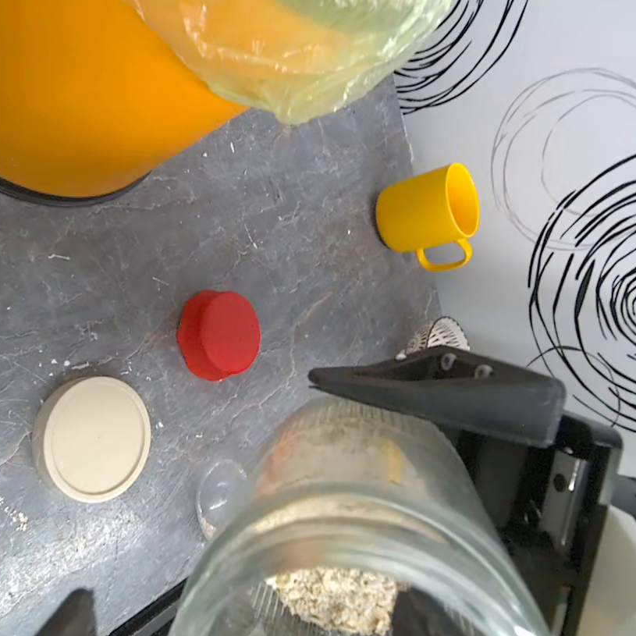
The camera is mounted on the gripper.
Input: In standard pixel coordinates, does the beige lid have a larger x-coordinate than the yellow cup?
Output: no
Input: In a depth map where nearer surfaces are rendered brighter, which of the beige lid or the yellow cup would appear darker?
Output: the yellow cup
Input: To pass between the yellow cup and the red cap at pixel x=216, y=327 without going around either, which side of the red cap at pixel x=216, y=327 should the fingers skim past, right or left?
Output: right
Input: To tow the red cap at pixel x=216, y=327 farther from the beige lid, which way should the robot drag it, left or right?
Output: right
